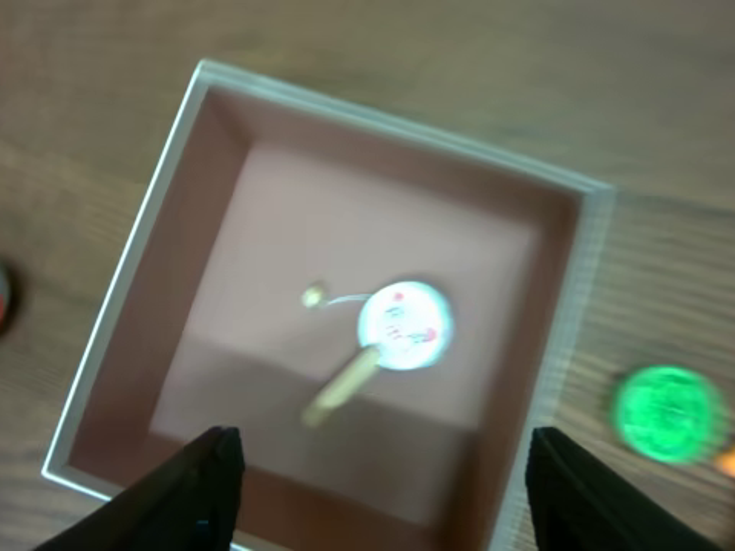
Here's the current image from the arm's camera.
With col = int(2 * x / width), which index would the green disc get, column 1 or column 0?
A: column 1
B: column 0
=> A: column 1
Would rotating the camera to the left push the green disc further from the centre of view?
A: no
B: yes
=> B: yes
